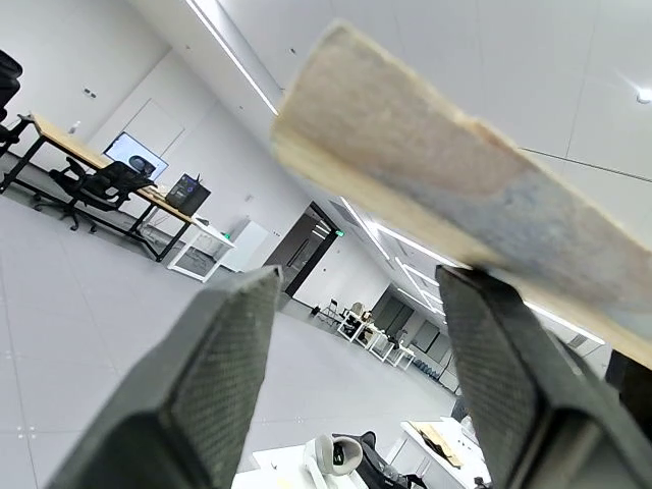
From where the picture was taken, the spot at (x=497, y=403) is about 6.2 cm away.
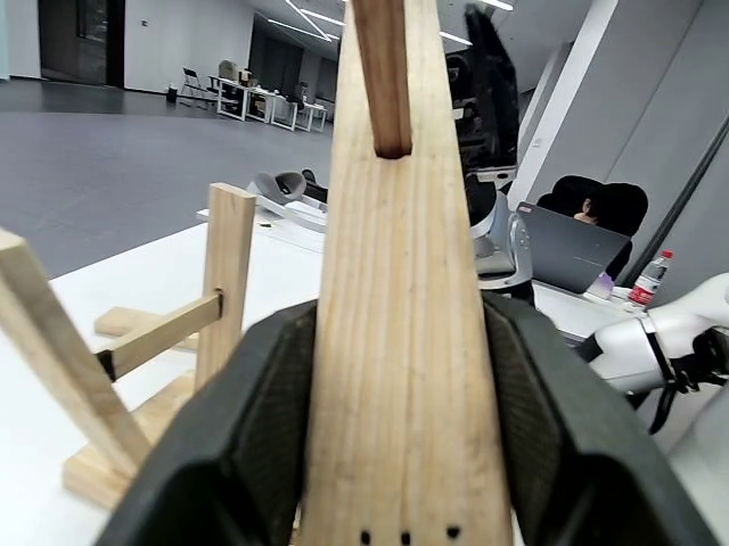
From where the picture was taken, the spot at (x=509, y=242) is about 28.1 cm away.
